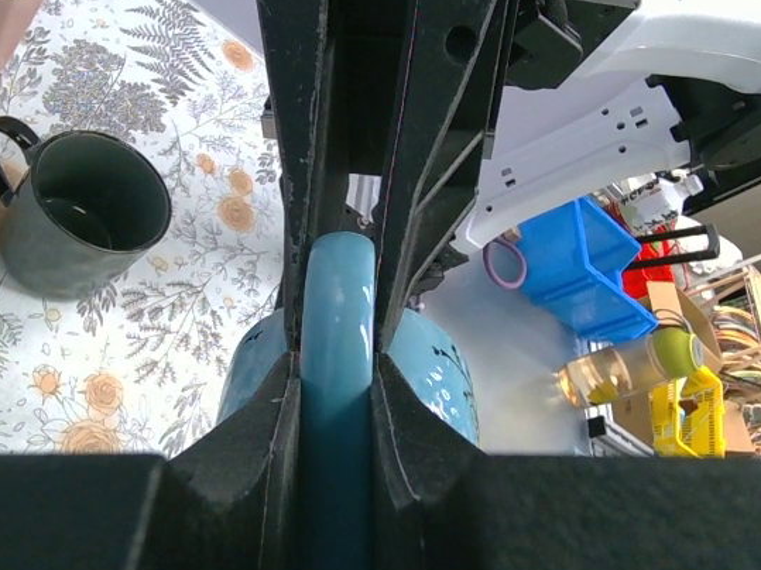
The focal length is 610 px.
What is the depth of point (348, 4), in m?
0.167
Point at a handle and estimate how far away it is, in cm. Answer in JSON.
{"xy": [4, 126], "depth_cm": 36.7}
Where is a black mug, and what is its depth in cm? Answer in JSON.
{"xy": [86, 203], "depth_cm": 45.2}
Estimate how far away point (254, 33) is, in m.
0.721
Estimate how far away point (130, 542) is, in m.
0.032
